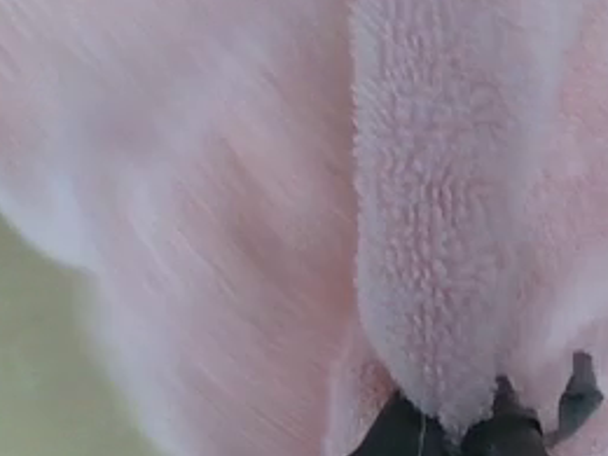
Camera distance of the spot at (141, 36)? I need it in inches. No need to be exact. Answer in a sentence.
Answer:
Looking through the camera, the spot at (141, 36) is about 7 inches away.
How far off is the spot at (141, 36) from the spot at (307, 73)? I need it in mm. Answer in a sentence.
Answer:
The actual distance between the spot at (307, 73) and the spot at (141, 36) is close to 33 millimetres.
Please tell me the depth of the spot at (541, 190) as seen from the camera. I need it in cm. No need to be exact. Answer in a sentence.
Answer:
The camera is separated from the spot at (541, 190) by 16 centimetres.
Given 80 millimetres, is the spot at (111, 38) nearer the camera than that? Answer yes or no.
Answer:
No.
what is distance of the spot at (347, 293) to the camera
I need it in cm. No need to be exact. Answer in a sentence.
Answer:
The camera is separated from the spot at (347, 293) by 19 centimetres.
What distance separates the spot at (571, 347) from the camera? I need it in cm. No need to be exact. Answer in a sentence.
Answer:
The depth of the spot at (571, 347) is 17 centimetres.
